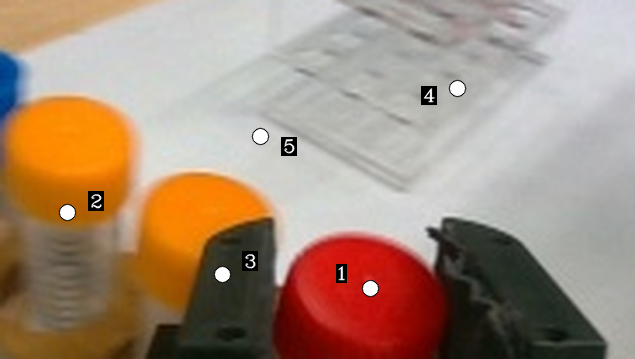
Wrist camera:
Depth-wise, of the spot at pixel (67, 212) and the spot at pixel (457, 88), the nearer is the spot at pixel (67, 212).
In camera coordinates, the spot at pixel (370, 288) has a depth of 8.7 centimeters.
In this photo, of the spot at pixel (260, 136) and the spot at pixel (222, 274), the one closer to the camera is the spot at pixel (222, 274).
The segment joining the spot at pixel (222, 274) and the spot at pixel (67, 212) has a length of 4.5 centimeters.
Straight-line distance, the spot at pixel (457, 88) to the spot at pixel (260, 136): 11.1 centimeters.
